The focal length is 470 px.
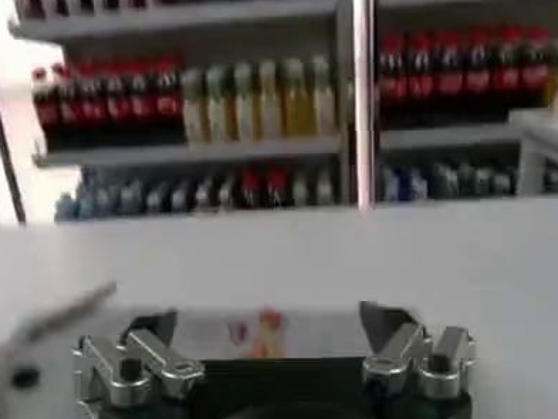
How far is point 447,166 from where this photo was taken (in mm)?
1373

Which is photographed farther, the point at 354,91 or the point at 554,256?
the point at 354,91

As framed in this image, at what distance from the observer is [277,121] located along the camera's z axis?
1279 mm

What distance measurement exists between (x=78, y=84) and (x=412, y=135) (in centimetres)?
92.5

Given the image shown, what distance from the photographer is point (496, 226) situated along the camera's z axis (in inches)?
18.83

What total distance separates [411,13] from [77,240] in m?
1.288

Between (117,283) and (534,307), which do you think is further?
(117,283)

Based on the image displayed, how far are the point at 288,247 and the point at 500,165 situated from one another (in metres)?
1.113

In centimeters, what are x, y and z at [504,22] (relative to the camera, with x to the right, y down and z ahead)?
(68.8, -57.1, 146.9)

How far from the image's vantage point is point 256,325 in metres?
0.334

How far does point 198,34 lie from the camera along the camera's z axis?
151.8 centimetres

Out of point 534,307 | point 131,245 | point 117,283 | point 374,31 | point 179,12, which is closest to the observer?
point 534,307

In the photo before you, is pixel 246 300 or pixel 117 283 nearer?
pixel 246 300

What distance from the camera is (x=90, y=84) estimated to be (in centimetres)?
129.7

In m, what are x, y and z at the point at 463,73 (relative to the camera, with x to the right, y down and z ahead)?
(0.472, -0.349, 1.231)

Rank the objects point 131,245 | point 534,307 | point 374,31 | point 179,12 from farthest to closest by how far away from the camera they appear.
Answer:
point 179,12 → point 374,31 → point 131,245 → point 534,307

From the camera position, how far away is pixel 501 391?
261 millimetres

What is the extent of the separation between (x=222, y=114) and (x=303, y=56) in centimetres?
42.5

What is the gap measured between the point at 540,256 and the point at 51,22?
130.1cm

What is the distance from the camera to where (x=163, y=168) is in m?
1.544

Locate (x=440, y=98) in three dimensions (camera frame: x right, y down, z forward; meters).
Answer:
(0.425, -0.291, 1.262)

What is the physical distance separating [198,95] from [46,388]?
3.580ft

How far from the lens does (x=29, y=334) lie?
0.336 m
